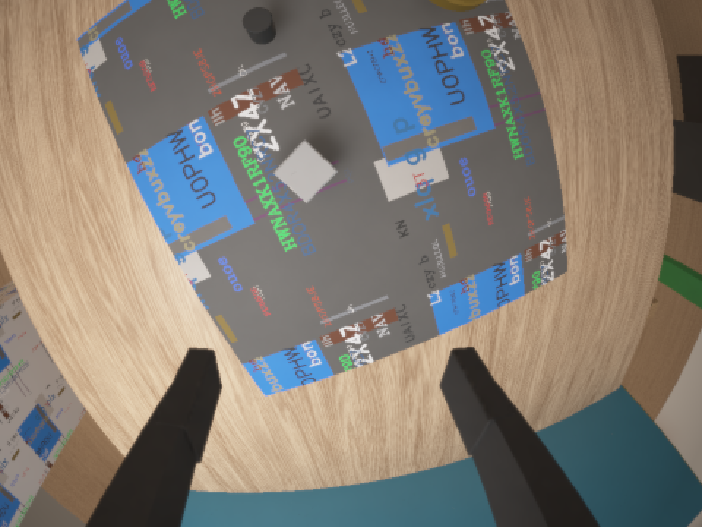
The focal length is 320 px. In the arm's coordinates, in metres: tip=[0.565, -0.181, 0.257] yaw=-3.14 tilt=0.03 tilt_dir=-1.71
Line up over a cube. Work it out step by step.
Cube: pixel (306, 172)
Spot straight below the gripper: (317, 221)
Gap right in the picture ≈ -0.011 m
Gap up in the picture ≈ 0.050 m
Picture right, in the arm's axes = (cos(yaw), sin(yaw)) = (cos(-3.14), sin(-3.14)) = (-1.000, -0.002)
Picture up, in the arm's axes = (-sin(yaw), cos(yaw)) = (0.002, -1.000)
Move = gap right × picture right + gap up × picture up = -0.011 × (-1.000, -0.002) + 0.050 × (0.002, -1.000) = (0.011, -0.050) m
New position = tip + move = (0.565, -0.181) + (0.011, -0.050) = (0.576, -0.231) m
Distance to move = √(0.011² + (-0.050)²) = 0.051 m
Lined up before the move (within 0.02 m)? 0.051 ≥ 0.02, so no
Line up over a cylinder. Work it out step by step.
Cylinder: pixel (259, 25)
Spot straight below the gripper: (317, 221)
Gap right in the picture ≈ -0.050 m
Gap up in the picture ≈ 0.173 m
Picture right, in the arm's axes = (cos(yaw), sin(yaw)) = (cos(-3.14), sin(-3.14)) = (-1.000, -0.002)
Picture up, in the arm's axes = (-sin(yaw), cos(yaw)) = (0.002, -1.000)
Move = gap right × picture right + gap up × picture up = -0.050 × (-1.000, -0.002) + 0.173 × (0.002, -1.000) = (0.050, -0.173) m
New position = tip + move = (0.565, -0.181) + (0.050, -0.173) = (0.615, -0.354) m
Distance to move = √(0.050² + (-0.173)²) = 0.180 m
Lined up before the move (within 0.02 m)? 0.180 ≥ 0.02, so no
